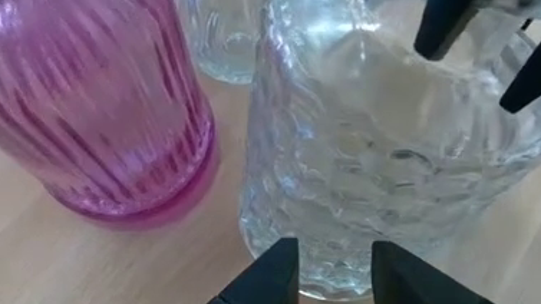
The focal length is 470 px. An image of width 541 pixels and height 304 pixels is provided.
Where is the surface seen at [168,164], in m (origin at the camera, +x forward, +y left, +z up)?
(0.154, 0.033, -0.004)

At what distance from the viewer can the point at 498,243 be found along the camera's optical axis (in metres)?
0.214

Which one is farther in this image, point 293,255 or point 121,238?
point 121,238

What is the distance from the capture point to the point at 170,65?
0.414ft

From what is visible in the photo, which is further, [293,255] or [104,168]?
[104,168]

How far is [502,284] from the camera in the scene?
0.205 metres

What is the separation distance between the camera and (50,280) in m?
0.169

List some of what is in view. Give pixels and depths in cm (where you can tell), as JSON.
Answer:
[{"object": "clear dimpled glass vase", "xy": [383, 162]}, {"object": "ribbed pink vase", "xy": [53, 60], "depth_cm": 10.4}]

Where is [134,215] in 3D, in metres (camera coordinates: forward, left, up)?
(0.163, 0.047, -0.022)

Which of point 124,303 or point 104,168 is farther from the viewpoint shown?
point 124,303

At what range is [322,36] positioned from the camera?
98mm

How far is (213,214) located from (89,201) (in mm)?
44

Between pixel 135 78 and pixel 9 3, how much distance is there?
32mm

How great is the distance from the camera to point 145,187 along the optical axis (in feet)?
0.507

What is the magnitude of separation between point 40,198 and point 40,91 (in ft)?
0.295

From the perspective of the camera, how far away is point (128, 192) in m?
0.154

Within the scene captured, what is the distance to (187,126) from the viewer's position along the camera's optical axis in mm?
152
